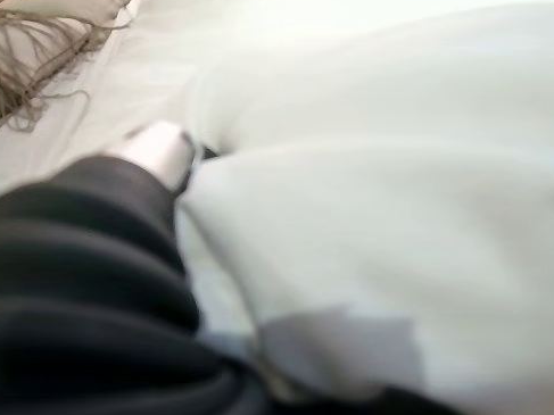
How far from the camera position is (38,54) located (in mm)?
781

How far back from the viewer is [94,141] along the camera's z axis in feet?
1.732

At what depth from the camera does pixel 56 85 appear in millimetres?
767

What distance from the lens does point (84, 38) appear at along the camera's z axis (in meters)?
0.921

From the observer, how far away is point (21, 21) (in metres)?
0.813

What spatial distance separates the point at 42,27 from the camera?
830 mm

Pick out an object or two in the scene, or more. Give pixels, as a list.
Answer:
- duvet (408,232)

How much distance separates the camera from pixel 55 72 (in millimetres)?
811

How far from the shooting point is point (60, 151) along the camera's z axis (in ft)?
1.755
